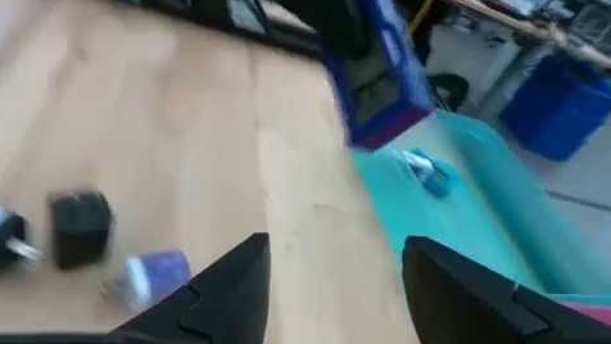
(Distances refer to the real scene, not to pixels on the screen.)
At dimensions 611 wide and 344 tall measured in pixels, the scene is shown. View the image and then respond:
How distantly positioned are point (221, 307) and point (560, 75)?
3.586 metres

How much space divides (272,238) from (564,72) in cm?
337.6

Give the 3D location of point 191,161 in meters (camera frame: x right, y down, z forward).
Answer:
(-0.101, -0.009, 0.367)

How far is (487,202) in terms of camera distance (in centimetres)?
52.1

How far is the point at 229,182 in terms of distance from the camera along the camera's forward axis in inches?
14.38

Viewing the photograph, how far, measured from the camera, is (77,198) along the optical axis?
244 millimetres

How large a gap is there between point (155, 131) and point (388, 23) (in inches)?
10.55

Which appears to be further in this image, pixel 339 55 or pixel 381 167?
pixel 381 167

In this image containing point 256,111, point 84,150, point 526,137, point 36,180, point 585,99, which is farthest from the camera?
point 526,137

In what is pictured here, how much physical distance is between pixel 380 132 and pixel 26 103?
314mm

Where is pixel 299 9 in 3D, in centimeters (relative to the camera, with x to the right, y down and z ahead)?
(-0.3, -6.9, 17.9)

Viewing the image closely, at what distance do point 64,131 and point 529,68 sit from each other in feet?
11.599

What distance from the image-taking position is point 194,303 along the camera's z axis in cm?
6.7

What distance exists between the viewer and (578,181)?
3.298 meters

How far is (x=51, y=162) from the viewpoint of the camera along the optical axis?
0.303 meters

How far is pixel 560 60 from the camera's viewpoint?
310.8cm

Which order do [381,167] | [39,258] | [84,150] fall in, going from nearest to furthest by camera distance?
[39,258] < [84,150] < [381,167]

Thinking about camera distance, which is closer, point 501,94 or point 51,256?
point 51,256

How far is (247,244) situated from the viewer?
9.7cm

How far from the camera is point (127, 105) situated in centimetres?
38.5

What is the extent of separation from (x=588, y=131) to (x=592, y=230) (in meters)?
0.771

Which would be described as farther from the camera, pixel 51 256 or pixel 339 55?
pixel 51 256

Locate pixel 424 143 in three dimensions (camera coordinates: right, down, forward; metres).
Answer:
(0.150, -0.036, 0.535)
